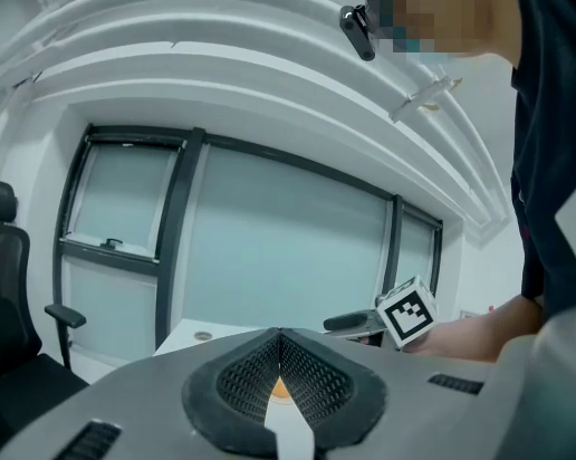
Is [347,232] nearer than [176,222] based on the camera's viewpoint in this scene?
No

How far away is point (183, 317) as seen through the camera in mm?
913

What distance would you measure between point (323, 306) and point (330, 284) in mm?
185

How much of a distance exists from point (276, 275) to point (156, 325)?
84.1cm

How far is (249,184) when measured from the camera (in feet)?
3.671

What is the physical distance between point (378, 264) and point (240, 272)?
1198 millimetres

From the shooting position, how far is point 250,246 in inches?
42.77

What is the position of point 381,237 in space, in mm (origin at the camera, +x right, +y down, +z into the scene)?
(853, 56, 1444)

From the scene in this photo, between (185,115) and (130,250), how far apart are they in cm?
91.6

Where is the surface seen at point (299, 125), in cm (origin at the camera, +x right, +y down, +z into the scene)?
(6.9, -58.3, 87.0)

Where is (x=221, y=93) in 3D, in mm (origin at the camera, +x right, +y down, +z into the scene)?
(-352, -763, 760)

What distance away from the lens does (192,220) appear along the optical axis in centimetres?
98.3

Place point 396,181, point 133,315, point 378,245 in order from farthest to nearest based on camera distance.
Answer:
point 378,245
point 396,181
point 133,315

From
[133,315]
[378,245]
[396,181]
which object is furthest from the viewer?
[378,245]

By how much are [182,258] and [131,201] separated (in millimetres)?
534

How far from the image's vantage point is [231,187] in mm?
1082

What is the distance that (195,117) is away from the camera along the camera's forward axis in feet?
2.761

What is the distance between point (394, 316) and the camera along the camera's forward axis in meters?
0.188

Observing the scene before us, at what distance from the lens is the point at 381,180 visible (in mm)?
1276

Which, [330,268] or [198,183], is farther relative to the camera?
[330,268]

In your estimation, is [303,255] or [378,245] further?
[378,245]

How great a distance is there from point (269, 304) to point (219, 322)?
1.203ft

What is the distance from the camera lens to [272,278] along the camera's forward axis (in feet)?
3.652
